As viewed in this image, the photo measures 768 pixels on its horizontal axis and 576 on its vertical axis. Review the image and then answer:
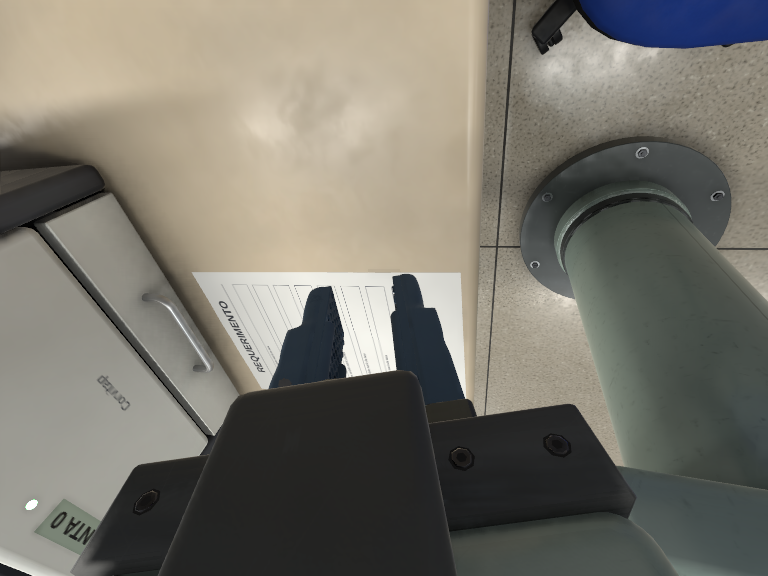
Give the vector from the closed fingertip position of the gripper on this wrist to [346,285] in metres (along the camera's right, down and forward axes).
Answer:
(-0.029, -0.011, 0.179)

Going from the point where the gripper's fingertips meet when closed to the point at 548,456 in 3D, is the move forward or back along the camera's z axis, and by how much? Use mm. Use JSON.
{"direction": "back", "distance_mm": 97}

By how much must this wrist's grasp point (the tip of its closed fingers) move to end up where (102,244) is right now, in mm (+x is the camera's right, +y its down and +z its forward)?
(-259, -50, 163)

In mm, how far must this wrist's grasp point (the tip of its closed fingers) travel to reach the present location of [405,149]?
139

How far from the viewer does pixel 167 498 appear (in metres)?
0.065

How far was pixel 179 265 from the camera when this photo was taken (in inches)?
14.99

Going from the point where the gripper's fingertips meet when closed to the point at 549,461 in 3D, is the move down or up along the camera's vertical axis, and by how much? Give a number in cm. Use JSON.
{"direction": "down", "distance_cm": 2.3}

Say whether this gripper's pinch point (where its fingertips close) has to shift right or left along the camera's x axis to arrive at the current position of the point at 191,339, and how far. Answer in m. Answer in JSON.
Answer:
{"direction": "left", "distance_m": 0.212}

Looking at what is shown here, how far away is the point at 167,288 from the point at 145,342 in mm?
63

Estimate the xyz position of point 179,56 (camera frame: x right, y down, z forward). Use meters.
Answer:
(-0.146, -0.165, 0.242)

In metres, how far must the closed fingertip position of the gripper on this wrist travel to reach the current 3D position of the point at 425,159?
0.138

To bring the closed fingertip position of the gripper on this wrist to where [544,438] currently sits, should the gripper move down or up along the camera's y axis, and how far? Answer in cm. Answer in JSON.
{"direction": "down", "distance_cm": 2.0}

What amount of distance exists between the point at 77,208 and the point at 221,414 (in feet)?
1.021

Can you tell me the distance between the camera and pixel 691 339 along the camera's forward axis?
470 millimetres

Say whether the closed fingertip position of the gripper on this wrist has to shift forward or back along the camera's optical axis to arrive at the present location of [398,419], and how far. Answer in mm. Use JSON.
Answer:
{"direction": "back", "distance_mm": 111}

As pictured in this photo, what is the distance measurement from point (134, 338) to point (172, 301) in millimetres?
56

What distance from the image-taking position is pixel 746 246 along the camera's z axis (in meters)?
0.903

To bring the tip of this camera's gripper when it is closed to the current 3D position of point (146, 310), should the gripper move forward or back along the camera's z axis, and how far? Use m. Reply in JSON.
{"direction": "forward", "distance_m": 0.209}

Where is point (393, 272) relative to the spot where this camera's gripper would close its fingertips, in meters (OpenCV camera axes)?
(0.017, -0.023, 0.155)

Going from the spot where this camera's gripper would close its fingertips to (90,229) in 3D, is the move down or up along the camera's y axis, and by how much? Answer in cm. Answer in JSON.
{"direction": "up", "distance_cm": 6.2}
